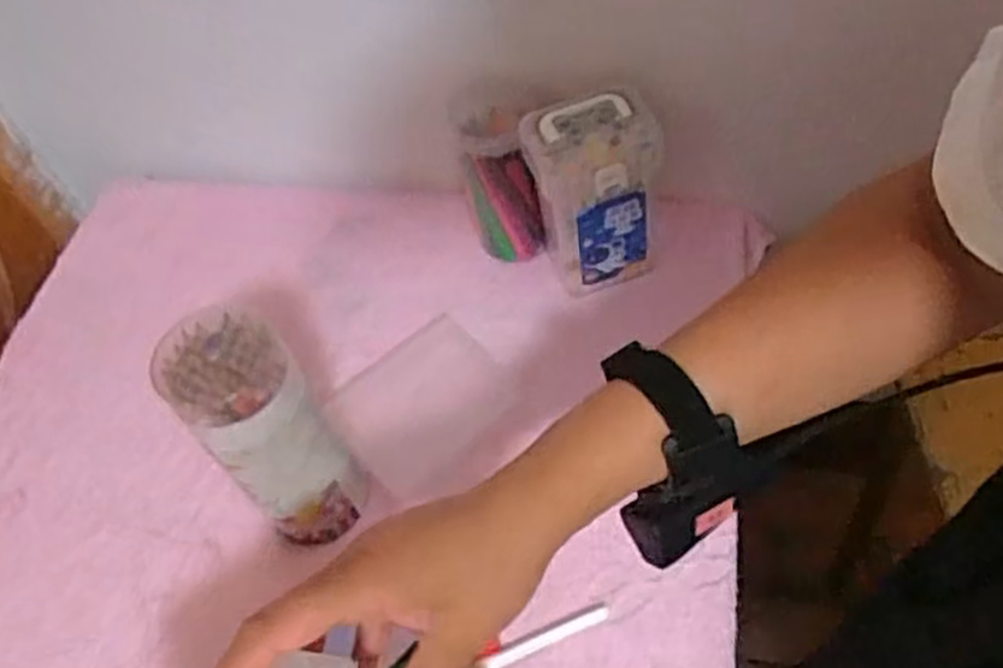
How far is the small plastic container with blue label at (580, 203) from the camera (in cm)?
67.1
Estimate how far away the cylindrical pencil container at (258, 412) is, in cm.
54.6
